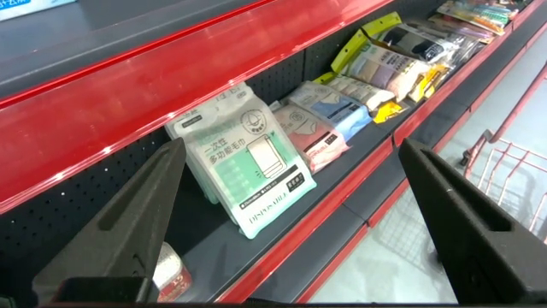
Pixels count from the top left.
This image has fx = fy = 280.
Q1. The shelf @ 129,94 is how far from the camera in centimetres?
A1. Depth: 14.7 centimetres.

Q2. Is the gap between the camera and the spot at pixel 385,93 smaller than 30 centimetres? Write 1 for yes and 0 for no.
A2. 0

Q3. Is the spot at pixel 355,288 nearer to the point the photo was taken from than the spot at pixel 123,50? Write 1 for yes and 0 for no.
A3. 0

